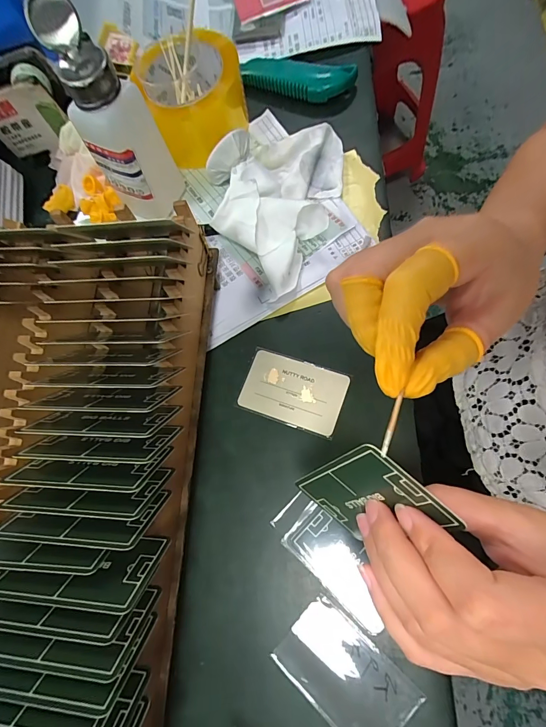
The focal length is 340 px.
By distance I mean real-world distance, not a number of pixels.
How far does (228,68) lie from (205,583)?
45.5 cm

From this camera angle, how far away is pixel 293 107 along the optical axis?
40.3cm

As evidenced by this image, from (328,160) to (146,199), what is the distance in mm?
184

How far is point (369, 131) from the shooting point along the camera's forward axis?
1.254ft

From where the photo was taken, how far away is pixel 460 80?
1.326m

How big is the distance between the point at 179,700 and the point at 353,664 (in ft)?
0.420

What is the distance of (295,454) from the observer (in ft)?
0.890

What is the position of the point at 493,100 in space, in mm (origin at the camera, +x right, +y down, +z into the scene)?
(756, -892, 1310)

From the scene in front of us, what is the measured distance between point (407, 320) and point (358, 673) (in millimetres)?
239

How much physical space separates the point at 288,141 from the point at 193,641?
1.475 feet

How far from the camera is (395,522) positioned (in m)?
0.151

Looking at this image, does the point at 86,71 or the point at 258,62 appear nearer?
the point at 86,71

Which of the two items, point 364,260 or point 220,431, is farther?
point 220,431

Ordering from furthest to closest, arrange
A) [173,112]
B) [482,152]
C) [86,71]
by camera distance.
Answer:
1. [482,152]
2. [173,112]
3. [86,71]

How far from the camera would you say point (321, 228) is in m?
0.316

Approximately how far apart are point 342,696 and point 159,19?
0.668 metres

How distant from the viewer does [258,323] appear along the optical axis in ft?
1.049

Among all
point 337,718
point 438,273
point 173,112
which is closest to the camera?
point 438,273

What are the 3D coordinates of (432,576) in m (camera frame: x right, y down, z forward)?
(0.062, 0.085, 0.128)

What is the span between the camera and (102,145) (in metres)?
0.300

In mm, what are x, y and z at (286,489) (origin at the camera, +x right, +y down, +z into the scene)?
(11, 101, 261)

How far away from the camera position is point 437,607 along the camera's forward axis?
0.122 m
